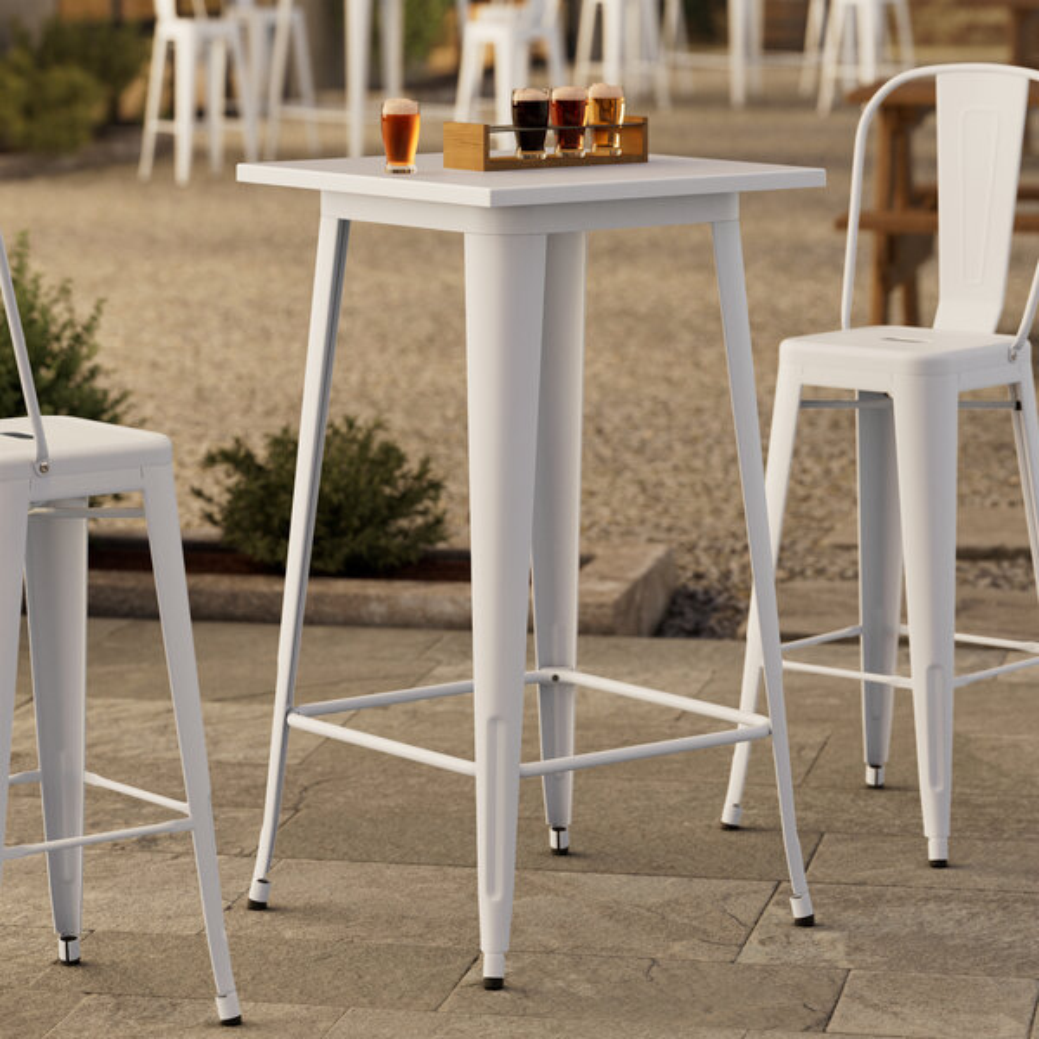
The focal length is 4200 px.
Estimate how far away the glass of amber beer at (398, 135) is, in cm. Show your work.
Opposite edges: (400, 97), (400, 173)
Actual size ≈ 8.6 cm
Apparent size = 173 - 97 = 76 px
Depth = focal length * actual size / apparent size = 4200 * 8.6 / 76 = 475.3 cm
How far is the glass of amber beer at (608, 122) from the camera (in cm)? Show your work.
Opposite edges: (606, 83), (606, 153)
Actual size ≈ 8.4 cm
Apparent size = 153 - 83 = 70 px
Depth = focal length * actual size / apparent size = 4200 * 8.4 / 70 = 504.0 cm
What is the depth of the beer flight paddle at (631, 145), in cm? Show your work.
Opposite edges: (443, 147), (649, 142)
Actual size ≈ 23.8 cm
Apparent size = sqrt((649 - 443)^2 + (147 - 142)^2) = 206 px
Depth = focal length * actual size / apparent size = 4200 * 23.8 / 206 = 485.2 cm
